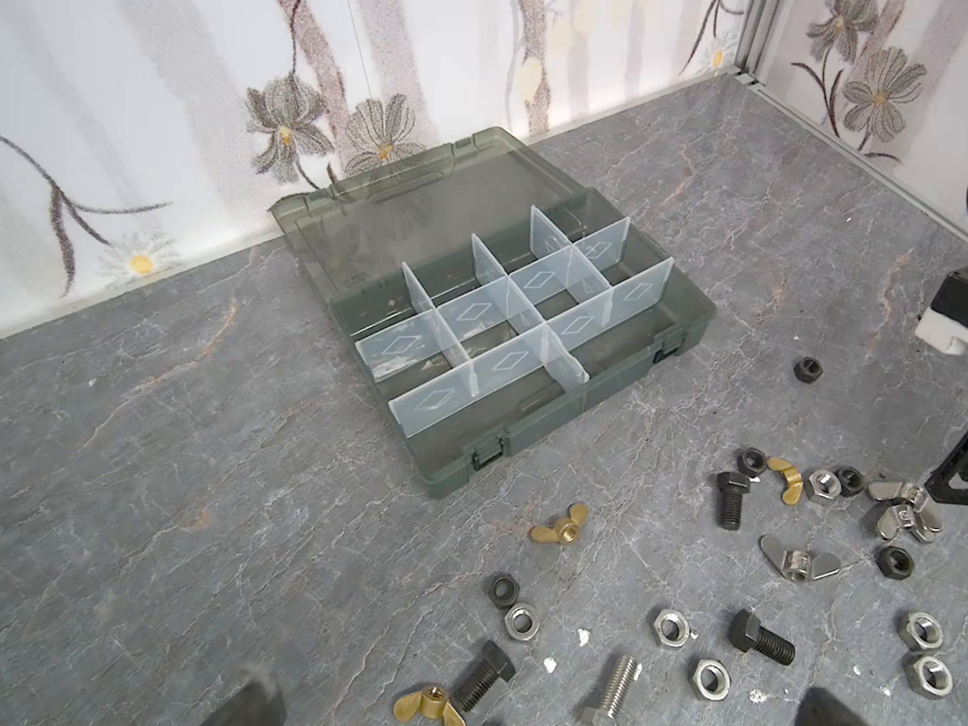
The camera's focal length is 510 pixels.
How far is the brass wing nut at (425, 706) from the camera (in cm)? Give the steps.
Real span ≈ 4.3 cm
Edge pixels: (400, 698), (463, 719)
Apparent span = √((463 − 400)² + (719 − 698)²) = 66 px
Depth = focal length × real span ÷ apparent span = 510 × 4.3 ÷ 66 = 33.2 cm
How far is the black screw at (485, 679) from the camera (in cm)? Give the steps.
Real span ≈ 4.5 cm
Edge pixels: (464, 711), (503, 652)
Apparent span = √((503 − 464)² + (711 − 652)²) = 71 px
Depth = focal length × real span ÷ apparent span = 510 × 4.5 ÷ 71 = 32.3 cm
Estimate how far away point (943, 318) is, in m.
0.35
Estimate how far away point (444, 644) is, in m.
0.36
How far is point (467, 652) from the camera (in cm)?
36.3
